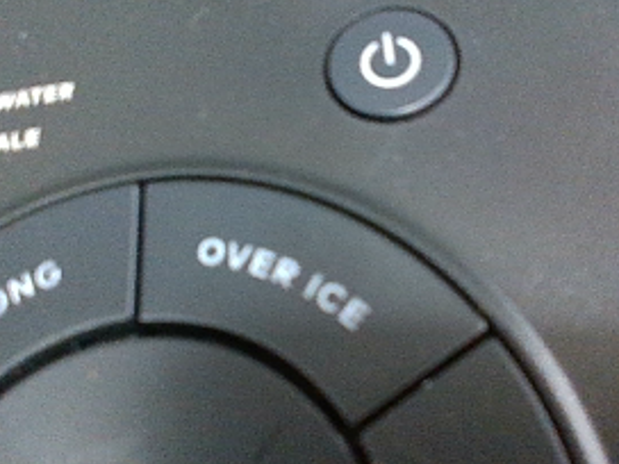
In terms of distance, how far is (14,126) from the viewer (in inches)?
2.74

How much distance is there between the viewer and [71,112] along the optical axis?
69 millimetres

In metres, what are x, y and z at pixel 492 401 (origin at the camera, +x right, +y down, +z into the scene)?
(0.013, 0.012, 0.051)

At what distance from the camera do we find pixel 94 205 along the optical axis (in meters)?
0.063

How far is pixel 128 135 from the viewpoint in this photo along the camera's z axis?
0.220ft

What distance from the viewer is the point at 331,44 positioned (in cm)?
6.7

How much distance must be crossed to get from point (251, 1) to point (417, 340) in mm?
38

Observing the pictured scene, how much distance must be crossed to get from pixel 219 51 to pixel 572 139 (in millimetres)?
34

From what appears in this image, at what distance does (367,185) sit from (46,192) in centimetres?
3.0

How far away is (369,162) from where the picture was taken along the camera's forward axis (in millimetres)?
61

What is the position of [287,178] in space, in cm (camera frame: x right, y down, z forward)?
(-0.2, -0.5, 6.2)

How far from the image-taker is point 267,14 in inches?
2.73

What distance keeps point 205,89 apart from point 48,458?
3.5cm

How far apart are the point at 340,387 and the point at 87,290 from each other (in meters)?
0.023

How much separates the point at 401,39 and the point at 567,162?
0.019m

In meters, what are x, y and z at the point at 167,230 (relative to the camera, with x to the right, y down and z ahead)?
(-0.012, 0.000, 0.061)

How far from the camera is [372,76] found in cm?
6.5

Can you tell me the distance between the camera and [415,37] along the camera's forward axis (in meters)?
0.065
